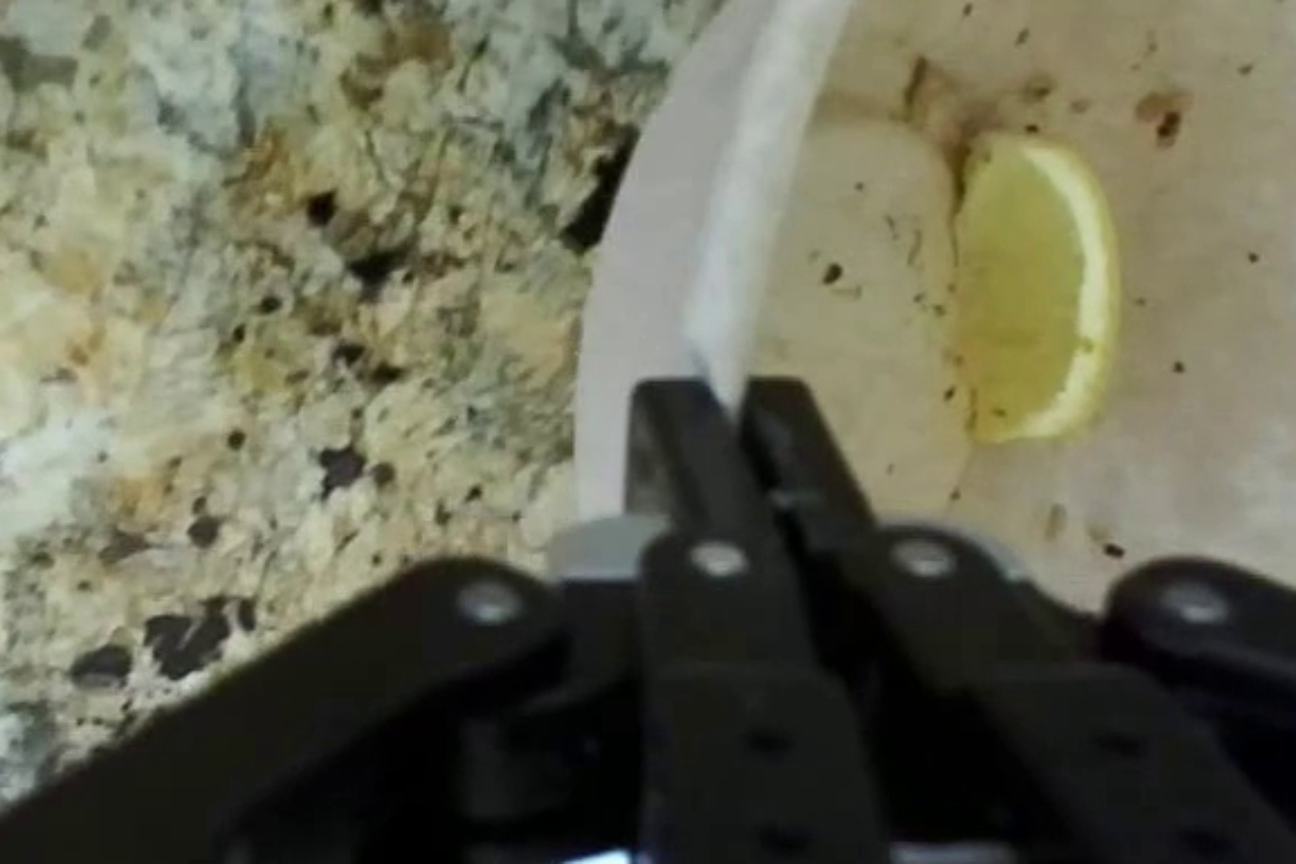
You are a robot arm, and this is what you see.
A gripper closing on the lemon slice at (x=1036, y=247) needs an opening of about 0.9 inches.
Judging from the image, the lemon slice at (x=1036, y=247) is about 1.8 inches long.
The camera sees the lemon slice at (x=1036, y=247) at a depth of 9.5 inches.
